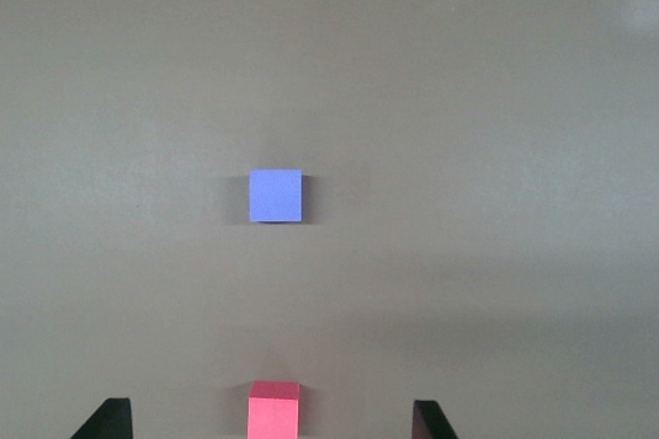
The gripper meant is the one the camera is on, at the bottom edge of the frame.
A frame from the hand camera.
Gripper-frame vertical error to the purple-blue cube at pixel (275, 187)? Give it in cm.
Up by 9.7 centimetres.

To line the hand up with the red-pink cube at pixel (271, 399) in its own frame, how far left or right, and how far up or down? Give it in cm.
Left by 2.7 centimetres; down by 15.8 centimetres.

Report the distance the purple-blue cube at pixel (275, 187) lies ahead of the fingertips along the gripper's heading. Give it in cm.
40.5 centimetres.

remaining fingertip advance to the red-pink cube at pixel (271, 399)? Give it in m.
0.403 metres.

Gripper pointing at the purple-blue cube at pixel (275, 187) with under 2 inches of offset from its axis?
No.

